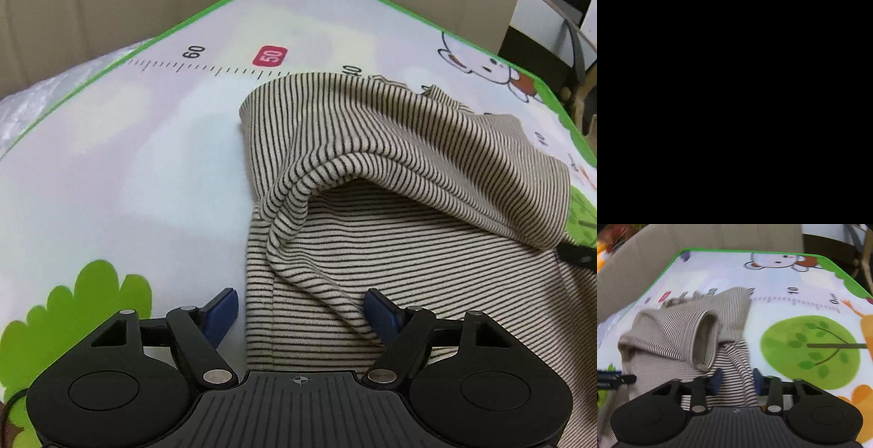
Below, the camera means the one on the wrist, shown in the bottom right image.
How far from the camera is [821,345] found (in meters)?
0.160

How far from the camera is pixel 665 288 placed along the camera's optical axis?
0.413 meters

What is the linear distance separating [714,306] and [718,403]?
0.486 ft

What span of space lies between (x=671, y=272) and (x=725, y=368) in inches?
19.83

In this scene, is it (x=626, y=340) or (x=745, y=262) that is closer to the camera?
(x=626, y=340)

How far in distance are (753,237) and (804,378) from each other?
52.3cm

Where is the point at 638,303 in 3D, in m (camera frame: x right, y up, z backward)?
(-0.410, 0.160, -0.405)

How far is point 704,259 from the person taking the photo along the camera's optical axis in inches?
16.59

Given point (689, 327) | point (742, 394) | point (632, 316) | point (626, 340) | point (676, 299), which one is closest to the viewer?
point (742, 394)

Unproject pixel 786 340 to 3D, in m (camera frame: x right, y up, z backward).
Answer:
(0.073, 0.002, -0.181)

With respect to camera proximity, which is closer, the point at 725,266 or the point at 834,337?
the point at 834,337

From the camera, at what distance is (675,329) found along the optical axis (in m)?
0.150

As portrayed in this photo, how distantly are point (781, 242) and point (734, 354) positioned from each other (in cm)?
52.9

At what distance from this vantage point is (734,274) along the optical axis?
36.1cm

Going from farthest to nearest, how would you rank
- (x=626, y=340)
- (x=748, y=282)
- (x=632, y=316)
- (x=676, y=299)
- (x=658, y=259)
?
(x=658, y=259) → (x=632, y=316) → (x=748, y=282) → (x=676, y=299) → (x=626, y=340)

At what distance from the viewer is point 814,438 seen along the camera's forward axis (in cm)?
3.3

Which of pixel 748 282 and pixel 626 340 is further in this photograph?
pixel 748 282

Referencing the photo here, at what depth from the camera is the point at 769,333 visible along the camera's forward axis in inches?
7.67

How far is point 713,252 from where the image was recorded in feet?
1.372

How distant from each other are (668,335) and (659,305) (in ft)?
0.885

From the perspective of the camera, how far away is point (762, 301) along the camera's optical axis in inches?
9.81

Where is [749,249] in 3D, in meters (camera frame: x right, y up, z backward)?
(0.053, 0.375, -0.423)

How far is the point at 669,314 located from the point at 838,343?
0.255 metres
